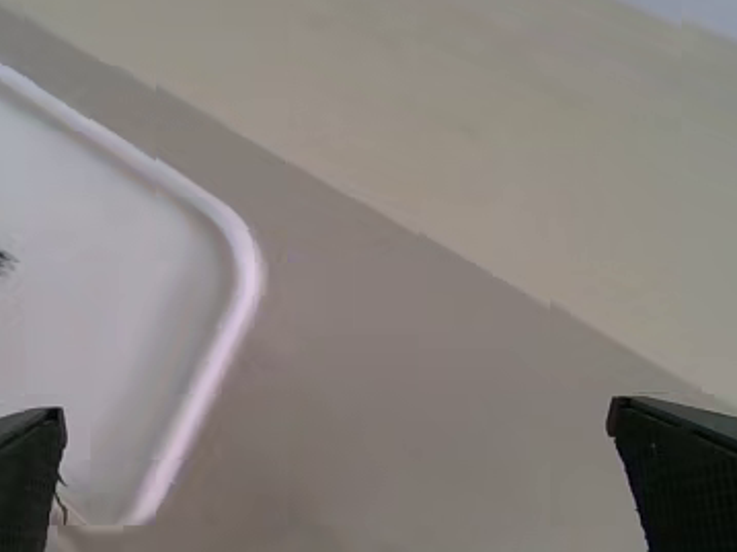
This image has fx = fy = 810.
The camera sees pixel 721,456 at a depth of 8.1 centimeters.
The distance from the camera to pixel 194,99 is 40.5 centimeters.
Pixel 269,93 appears at a camera distance of 41.5 centimeters.
The scene depth at pixel 545,284 is 35.6 centimeters.
